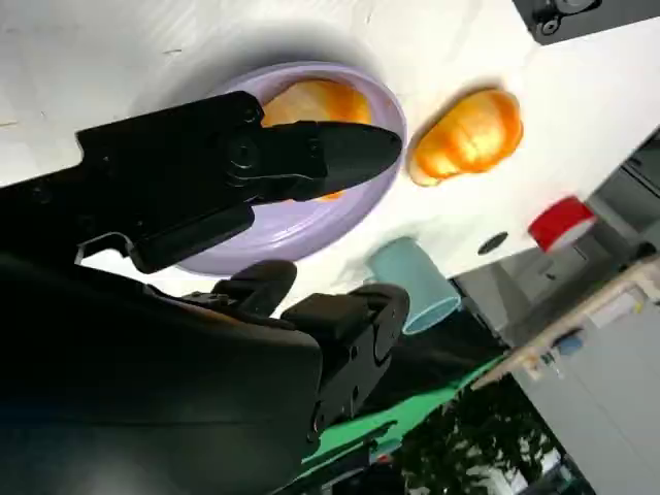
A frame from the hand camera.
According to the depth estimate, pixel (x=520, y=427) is 353.6 cm from the camera.
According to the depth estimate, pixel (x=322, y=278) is 48.1 cm from the camera.
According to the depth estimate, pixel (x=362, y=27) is 24.1 cm from the camera.
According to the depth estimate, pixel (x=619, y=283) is 151.2 cm from the camera.
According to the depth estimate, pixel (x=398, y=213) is 44.0 cm from the camera.
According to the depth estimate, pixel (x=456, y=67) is 30.5 cm from the camera.
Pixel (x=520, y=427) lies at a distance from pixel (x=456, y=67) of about 397.7 cm.
